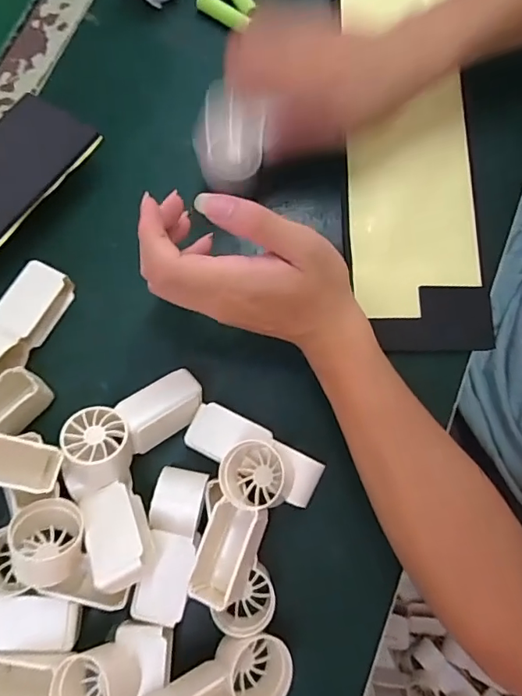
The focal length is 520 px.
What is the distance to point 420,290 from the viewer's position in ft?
1.28

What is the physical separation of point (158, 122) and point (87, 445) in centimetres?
25.9

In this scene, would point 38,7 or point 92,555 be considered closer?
point 92,555

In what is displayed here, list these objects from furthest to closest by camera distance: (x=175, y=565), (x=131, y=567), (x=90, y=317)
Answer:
(x=90, y=317) → (x=175, y=565) → (x=131, y=567)

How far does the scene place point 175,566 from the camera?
339mm

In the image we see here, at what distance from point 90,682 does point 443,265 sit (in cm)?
37.2

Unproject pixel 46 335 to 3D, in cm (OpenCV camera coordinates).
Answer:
(-15.7, -1.0, 38.0)

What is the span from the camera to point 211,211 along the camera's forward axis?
0.922 feet

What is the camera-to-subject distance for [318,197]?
40.0 cm

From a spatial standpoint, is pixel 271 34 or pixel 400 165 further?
pixel 400 165

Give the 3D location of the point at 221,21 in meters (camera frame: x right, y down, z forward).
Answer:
(-0.034, -0.279, 0.426)

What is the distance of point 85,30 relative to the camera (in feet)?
1.39

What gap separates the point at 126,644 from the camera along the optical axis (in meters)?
0.33

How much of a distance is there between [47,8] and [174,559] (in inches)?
17.76

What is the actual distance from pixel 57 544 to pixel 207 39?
40.0 centimetres

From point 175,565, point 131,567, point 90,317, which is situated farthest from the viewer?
point 90,317

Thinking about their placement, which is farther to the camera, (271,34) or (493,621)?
(271,34)

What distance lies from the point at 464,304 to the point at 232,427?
19.9cm

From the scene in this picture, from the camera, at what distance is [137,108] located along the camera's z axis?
16.10 inches

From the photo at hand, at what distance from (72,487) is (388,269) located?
0.904 ft

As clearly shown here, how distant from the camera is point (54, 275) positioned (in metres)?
0.37

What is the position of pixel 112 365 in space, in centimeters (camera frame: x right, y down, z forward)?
(-11.2, 1.3, 39.4)

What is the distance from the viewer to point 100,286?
396 millimetres
